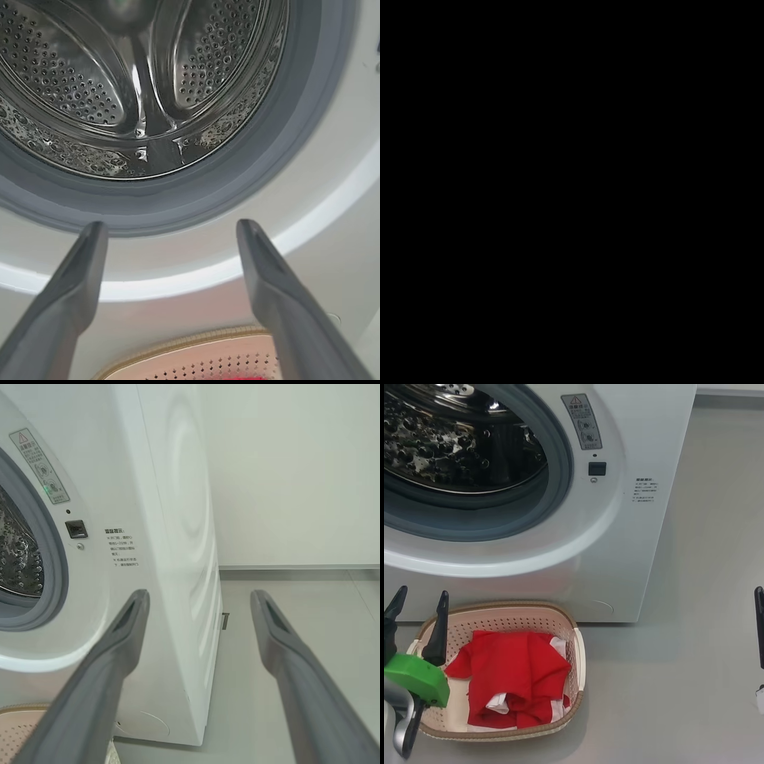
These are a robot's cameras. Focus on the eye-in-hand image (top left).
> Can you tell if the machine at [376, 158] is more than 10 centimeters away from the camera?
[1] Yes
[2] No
1
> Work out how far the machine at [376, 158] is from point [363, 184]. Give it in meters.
0.022 meters.
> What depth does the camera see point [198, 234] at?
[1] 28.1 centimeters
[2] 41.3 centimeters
1
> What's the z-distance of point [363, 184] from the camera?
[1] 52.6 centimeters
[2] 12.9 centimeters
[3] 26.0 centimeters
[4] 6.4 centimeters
3
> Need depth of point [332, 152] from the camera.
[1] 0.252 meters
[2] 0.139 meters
1
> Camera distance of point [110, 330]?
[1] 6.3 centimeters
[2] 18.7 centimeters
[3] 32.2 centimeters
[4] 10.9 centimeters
3
